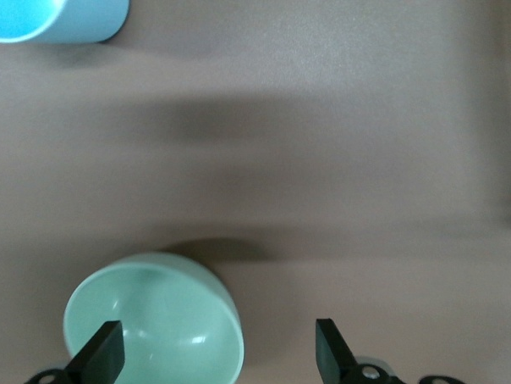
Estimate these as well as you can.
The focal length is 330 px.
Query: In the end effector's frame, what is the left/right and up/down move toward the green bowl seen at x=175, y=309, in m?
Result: left 0.045, then down 0.042
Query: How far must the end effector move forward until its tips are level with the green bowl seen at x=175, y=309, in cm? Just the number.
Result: 11.0
